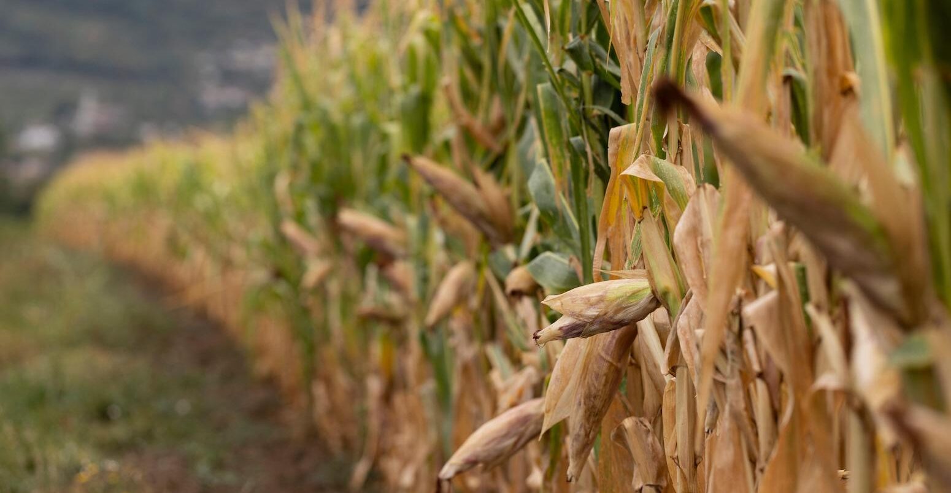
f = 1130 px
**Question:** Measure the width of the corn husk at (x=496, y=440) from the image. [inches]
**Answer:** 2.7 in.

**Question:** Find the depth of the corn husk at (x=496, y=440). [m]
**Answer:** 1.906 m.

